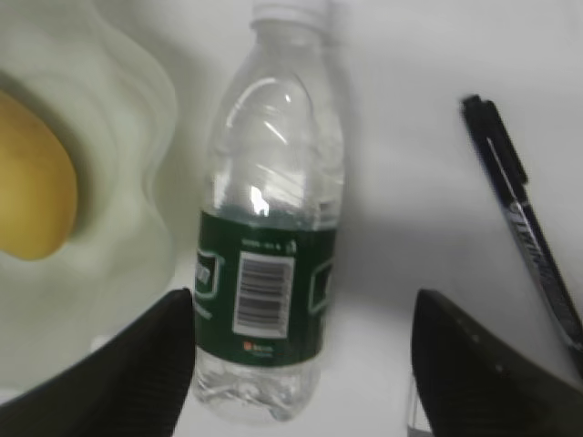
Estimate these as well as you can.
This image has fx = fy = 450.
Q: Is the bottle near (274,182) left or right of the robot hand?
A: Should be left.
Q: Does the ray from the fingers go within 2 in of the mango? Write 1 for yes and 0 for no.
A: 0
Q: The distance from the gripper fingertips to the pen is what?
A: 4.9 in in a straight line.
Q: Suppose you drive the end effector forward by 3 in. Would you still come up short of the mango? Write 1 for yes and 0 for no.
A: 1
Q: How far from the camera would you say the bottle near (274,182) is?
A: 7.1 in, roughly.
